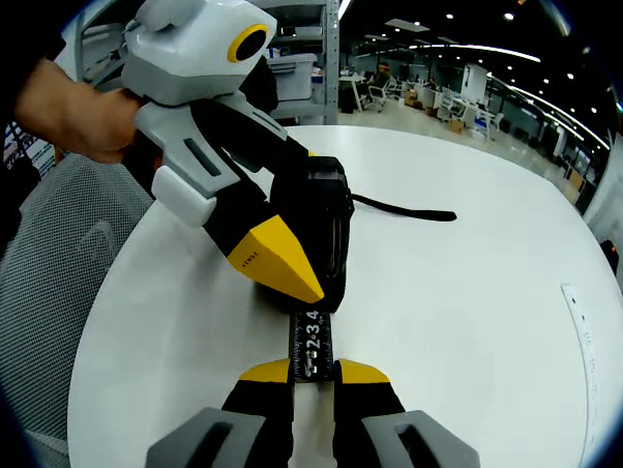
Distance, the surface at (310, 293) to the case seen at (319, 222)?
4 centimeters

Of the case seen at (319, 222) and the surface at (427, 96), which one is farther from the camera?
the surface at (427, 96)

Is the surface at (223, 279) set back farther from the camera than the surface at (404, 200)? Answer yes or no.
no

Compute the depth of the surface at (310, 293) in camera coordinates.
11 centimeters

How far does the surface at (333, 271) lie from the point of view of this shot?
12 centimeters

Less than 5 centimeters between the lens and the surface at (153, 342)? Answer yes or no.
no

So how far away from us is the surface at (483, 126) in this picture?
309 centimeters

Distance from the surface at (153, 342) to the surface at (404, 200)?
30 centimeters

